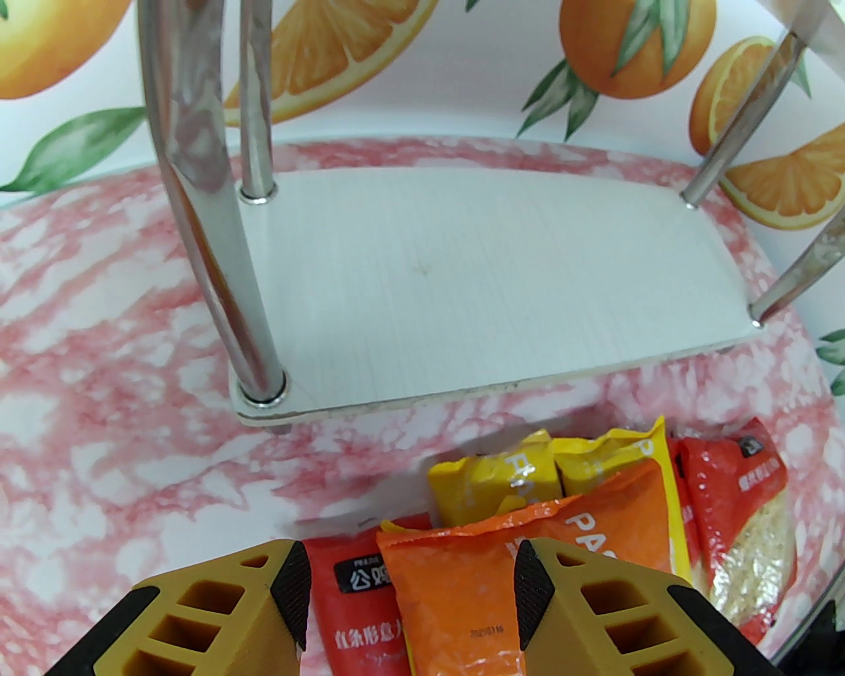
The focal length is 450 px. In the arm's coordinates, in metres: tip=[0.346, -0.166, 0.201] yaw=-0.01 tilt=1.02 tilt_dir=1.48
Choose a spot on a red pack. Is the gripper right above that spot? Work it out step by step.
Red pack: pixel (350, 594)
Where the gripper would land: (351, 567)
Offset right in the picture ≈ -0.001 m
Offset up in the picture ≈ -0.016 m
Picture right, in the arm's axes = (cos(yaw), sin(yaw)) = (cos(-0.01), sin(-0.01)) = (1.000, -0.010)
Picture up, in the arm's axes = (-sin(yaw), cos(yaw)) = (0.010, 1.000)
Move = offset right × picture right + offset up × picture up = -0.001 × (1.000, -0.010) + (-0.016) × (0.010, 1.000) = (-0.001, -0.016) m
Target = tip + move = (0.346, -0.166) + (-0.001, -0.016) = (0.345, -0.182) m
Distance to move = √((-0.001)² + (-0.016)²) = 0.016 m
Lined up (within 0.02 m)? 0.016 < 0.02, so yes
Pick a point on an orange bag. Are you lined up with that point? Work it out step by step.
Orange bag: pixel (462, 594)
Where the gripper would land: (351, 567)
Offset right in the picture ≈ 0.051 m
Offset up in the picture ≈ -0.016 m
Picture right, in the arm's axes = (cos(yaw), sin(yaw)) = (cos(-0.01), sin(-0.01)) = (1.000, -0.010)
Picture up, in the arm's axes = (-sin(yaw), cos(yaw)) = (0.010, 1.000)
Move = offset right × picture right + offset up × picture up = 0.051 × (1.000, -0.010) + (-0.016) × (0.010, 1.000) = (0.051, -0.017) m
Target = tip + move = (0.346, -0.166) + (0.051, -0.017) = (0.397, -0.183) m
Distance to move = √(0.051² + (-0.017)²) = 0.054 m
Lined up (within 0.02 m)? 0.054 ≥ 0.02, so no
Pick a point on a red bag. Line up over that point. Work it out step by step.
Red bag: pixel (733, 488)
Where the gripper would land: (351, 567)
Offset right in the picture ≈ 0.293 m
Offset up in the picture ≈ 0.021 m
Picture right, in the arm's axes = (cos(yaw), sin(yaw)) = (cos(-0.01), sin(-0.01)) = (1.000, -0.010)
Picture up, in the arm's axes = (-sin(yaw), cos(yaw)) = (0.010, 1.000)
Move = offset right × picture right + offset up × picture up = 0.293 × (1.000, -0.010) + 0.021 × (0.010, 1.000) = (0.293, 0.018) m
Target = tip + move = (0.346, -0.166) + (0.293, 0.018) = (0.639, -0.148) m
Distance to move = √(0.293² + 0.018²) = 0.294 m
Lined up before moving (within 0.02 m)? 0.294 ≥ 0.02, so no
